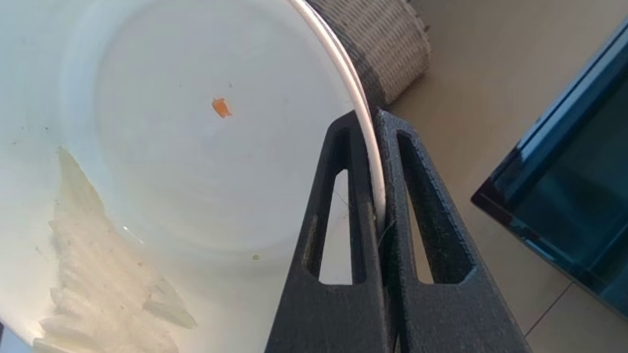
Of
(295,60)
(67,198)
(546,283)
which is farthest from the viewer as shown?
(546,283)

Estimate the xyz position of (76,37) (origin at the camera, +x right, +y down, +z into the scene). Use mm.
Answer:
(-73, -43, 156)

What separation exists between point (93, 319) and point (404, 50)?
887 millimetres

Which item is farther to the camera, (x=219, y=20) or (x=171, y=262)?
(x=171, y=262)

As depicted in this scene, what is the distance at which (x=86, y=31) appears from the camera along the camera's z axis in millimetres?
156

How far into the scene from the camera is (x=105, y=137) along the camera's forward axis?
176mm

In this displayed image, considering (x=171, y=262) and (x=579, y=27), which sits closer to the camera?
(x=171, y=262)

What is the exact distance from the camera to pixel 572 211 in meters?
0.61

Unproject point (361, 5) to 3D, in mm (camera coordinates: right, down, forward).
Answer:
(87, -315, 916)

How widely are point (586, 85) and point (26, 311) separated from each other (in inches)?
27.40

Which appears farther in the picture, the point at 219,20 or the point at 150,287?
the point at 150,287

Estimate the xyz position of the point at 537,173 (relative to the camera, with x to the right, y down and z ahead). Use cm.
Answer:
(29.9, -0.3, 66.6)

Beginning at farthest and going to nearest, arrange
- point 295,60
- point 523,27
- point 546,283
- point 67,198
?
point 523,27
point 546,283
point 67,198
point 295,60

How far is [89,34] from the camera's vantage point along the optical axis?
0.16 meters

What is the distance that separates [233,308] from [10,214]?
0.257 feet

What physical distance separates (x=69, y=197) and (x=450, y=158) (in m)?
0.81

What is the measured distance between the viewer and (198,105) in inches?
6.45

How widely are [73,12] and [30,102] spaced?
35 mm

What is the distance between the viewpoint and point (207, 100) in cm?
16.2

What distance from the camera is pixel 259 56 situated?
14.7cm

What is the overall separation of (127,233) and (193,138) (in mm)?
43

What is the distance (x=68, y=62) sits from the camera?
0.16 metres

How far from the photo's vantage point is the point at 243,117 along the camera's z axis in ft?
0.53
